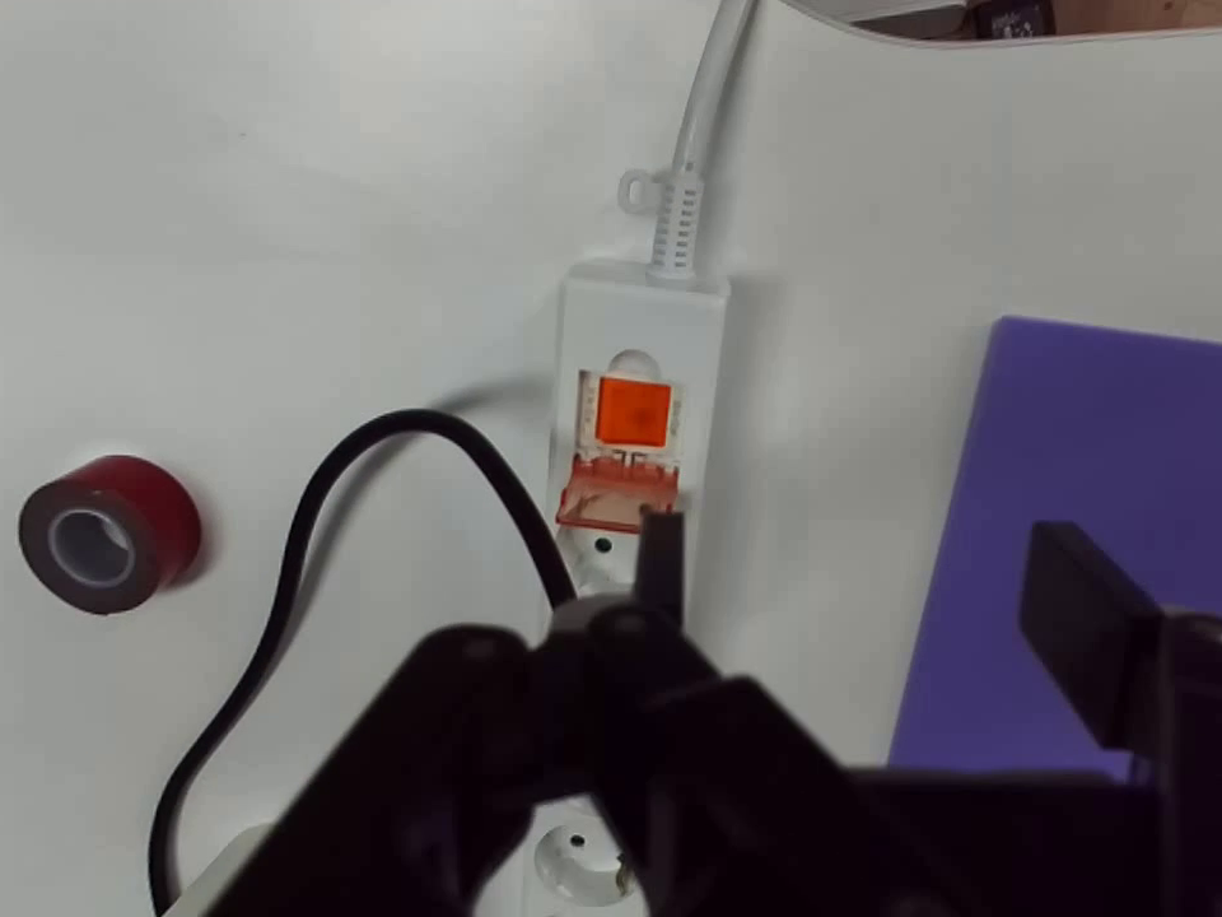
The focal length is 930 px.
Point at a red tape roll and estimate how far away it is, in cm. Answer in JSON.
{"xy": [106, 520], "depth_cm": 31.3}
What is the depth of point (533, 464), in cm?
32.2
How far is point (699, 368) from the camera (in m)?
0.266
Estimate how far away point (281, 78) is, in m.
0.285
